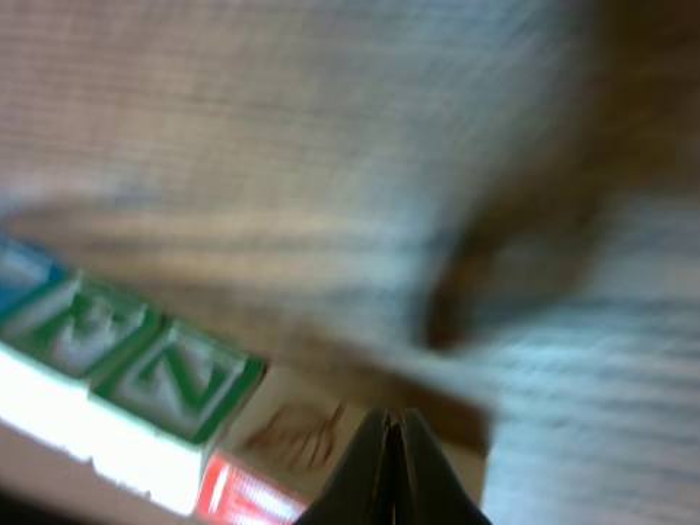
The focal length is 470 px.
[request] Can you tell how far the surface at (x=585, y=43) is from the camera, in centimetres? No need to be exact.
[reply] Roughly 6 cm.
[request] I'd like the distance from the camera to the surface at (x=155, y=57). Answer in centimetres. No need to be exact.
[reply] Roughly 9 cm.
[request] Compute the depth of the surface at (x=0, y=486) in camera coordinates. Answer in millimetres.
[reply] Roughly 283 mm.
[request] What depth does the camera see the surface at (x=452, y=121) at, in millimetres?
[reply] Roughly 75 mm.
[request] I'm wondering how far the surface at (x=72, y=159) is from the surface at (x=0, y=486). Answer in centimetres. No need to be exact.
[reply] Roughly 26 cm.
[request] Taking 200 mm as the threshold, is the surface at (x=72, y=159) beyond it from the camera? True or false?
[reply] False.
